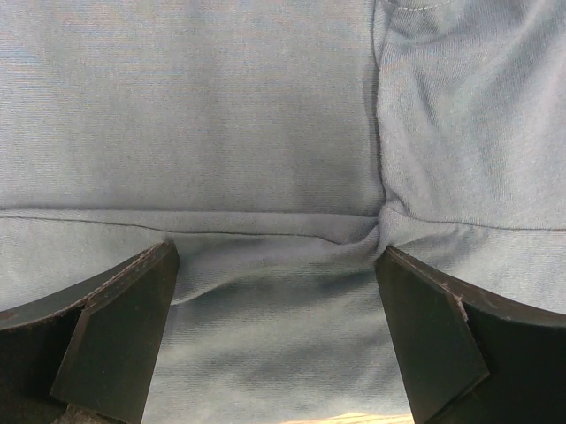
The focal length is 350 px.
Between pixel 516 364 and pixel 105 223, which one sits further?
pixel 105 223

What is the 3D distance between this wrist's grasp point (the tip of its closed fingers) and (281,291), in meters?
0.016

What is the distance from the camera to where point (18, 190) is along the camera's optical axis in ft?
0.484

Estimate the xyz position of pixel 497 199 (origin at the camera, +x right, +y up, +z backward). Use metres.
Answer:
(0.090, 0.006, -0.145)

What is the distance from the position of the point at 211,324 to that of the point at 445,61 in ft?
0.478

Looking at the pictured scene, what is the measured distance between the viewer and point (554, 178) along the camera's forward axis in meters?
0.143

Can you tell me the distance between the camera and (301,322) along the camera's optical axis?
15.4cm

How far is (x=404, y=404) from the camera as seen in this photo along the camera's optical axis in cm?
16.1

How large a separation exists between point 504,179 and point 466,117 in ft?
0.103

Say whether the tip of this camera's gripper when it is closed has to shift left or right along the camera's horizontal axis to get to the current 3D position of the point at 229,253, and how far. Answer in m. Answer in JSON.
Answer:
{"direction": "left", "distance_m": 0.020}

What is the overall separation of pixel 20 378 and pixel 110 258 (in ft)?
0.315

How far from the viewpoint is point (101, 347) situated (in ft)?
0.287

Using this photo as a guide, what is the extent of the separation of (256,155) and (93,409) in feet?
0.327

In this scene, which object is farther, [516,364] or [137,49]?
[137,49]

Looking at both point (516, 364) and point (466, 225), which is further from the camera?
point (466, 225)

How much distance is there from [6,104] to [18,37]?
2.7cm

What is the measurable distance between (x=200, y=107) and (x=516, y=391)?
133 millimetres

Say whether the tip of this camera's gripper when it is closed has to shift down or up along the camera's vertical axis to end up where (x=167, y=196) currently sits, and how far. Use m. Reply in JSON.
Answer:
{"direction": "up", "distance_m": 0.026}

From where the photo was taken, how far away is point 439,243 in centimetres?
14.8

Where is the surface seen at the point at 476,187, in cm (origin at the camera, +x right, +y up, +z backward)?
(8.0, 1.1, -14.4)

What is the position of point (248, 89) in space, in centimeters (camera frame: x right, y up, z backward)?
(-1.4, 5.0, -13.9)

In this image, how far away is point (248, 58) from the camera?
0.137m

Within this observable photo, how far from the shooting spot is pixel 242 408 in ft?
0.536

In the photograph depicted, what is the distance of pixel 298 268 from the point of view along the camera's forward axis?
15.0 cm

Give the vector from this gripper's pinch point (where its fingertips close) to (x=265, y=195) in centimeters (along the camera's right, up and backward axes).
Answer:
(-0.4, 2.6, 0.3)
